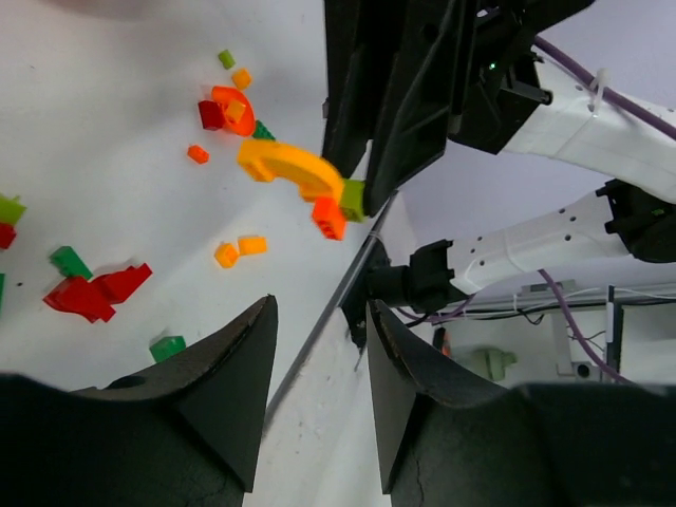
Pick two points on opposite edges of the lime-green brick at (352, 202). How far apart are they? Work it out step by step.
Real span ≈ 1.7 cm
Edge pixels: (351, 179), (353, 221)
Span in pixels = √((353 − 351)² + (221 − 179)²) = 42 px
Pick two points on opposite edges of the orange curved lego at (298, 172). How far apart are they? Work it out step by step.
Real span ≈ 4.1 cm
Edge pixels: (241, 148), (341, 191)
Span in pixels = √((341 − 241)² + (191 − 148)²) = 109 px
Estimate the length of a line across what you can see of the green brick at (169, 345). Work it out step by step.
Real span ≈ 2.4 cm
Edge pixels: (152, 355), (183, 338)
Span in pixels = √((183 − 152)² + (355 − 338)²) = 35 px
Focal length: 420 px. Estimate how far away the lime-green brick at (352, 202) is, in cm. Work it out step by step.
Depth = focal length × real span ÷ span in pixels = 420 × 1.7 ÷ 42 = 17.0 cm
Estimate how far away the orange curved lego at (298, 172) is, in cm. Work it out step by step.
Depth = focal length × real span ÷ span in pixels = 420 × 4.1 ÷ 109 = 15.8 cm
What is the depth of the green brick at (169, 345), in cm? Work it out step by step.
Depth = focal length × real span ÷ span in pixels = 420 × 2.4 ÷ 35 = 28.8 cm
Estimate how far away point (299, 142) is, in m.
0.527
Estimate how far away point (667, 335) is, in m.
0.953
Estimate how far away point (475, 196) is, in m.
0.808
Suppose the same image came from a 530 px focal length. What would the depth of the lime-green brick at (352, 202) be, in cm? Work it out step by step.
Depth = focal length × real span ÷ span in pixels = 530 × 1.7 ÷ 42 = 21.5 cm
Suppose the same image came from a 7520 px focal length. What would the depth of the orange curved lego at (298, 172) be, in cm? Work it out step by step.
Depth = focal length × real span ÷ span in pixels = 7520 × 4.1 ÷ 109 = 282.9 cm
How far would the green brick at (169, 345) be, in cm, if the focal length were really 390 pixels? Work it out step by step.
Depth = focal length × real span ÷ span in pixels = 390 × 2.4 ÷ 35 = 26.7 cm
